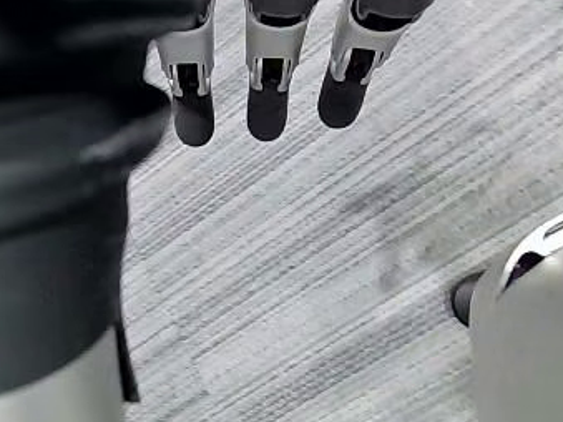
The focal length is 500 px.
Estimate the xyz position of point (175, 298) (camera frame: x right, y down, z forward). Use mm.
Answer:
(-140, 113, 650)

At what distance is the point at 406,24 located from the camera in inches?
4.83

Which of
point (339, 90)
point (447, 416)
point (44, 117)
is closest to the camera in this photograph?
point (44, 117)

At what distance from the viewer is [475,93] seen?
543 millimetres

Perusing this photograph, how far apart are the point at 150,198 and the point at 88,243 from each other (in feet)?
2.08

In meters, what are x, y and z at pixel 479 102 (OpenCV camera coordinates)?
(0.207, -0.116, 0.543)

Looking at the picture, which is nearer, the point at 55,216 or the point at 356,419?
the point at 55,216

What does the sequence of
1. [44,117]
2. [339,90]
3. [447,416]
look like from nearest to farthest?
[44,117], [339,90], [447,416]

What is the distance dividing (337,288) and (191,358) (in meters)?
0.21

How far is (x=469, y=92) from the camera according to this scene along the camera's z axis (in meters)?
0.55

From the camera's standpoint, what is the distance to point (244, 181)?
624 mm

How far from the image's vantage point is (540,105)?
0.52 meters

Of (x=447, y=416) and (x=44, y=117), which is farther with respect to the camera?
(x=447, y=416)

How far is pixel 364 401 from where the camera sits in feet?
1.87

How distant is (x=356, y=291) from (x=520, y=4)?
0.35 metres

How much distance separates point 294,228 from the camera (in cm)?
60.1

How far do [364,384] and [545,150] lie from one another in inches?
12.11

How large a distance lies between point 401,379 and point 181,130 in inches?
18.36

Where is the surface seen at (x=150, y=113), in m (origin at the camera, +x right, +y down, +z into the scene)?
(-0.016, -0.011, 0.057)

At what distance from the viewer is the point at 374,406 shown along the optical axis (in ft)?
1.86

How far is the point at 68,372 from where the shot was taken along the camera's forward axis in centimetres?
6.3

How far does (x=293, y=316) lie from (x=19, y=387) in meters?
0.55

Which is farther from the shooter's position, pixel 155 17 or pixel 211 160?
pixel 211 160
